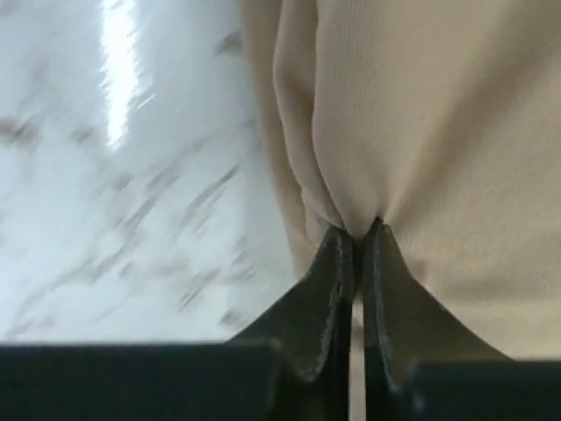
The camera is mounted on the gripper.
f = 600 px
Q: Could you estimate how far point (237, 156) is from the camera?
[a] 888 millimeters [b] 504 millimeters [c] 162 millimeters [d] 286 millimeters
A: [c]
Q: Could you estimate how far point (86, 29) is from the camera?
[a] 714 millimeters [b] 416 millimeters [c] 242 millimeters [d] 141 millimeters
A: [d]
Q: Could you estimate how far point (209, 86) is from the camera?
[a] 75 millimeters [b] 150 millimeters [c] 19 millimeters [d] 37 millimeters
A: [b]
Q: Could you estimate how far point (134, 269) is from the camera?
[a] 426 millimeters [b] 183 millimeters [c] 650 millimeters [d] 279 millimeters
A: [b]
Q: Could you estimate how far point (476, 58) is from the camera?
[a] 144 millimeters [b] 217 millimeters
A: [a]
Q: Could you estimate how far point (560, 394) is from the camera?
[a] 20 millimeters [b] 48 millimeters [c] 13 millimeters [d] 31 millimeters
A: [d]
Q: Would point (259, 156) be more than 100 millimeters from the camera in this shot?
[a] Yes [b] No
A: [a]
